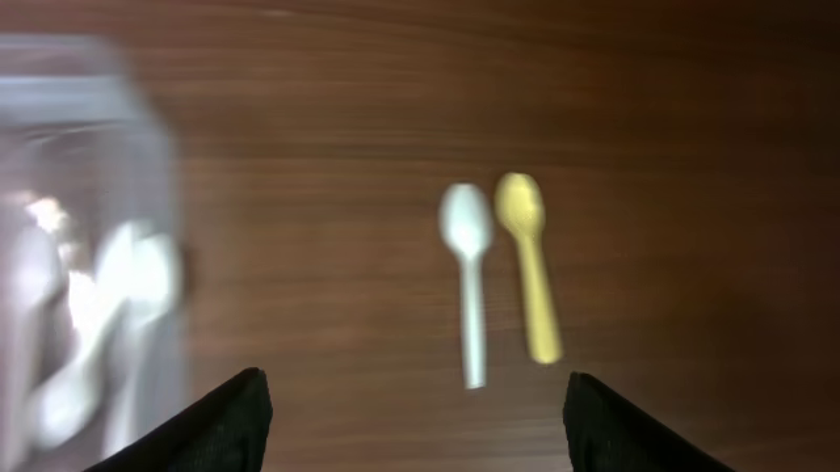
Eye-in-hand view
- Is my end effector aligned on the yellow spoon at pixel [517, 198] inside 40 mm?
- No.
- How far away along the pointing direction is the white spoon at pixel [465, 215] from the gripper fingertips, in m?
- Approximately 0.261 m.
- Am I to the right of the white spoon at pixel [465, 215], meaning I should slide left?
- No.
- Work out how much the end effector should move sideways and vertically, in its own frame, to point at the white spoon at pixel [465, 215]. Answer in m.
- Move the gripper 0.039 m right and 0.063 m down.
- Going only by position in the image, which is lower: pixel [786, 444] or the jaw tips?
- In the image, pixel [786, 444] appears lower than the jaw tips.
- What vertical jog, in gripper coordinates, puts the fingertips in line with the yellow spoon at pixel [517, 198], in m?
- The gripper should go 0.051 m down.
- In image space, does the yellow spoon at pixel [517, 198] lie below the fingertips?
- No.
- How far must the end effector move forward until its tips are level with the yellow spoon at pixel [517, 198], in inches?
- Estimated 10.7 in.
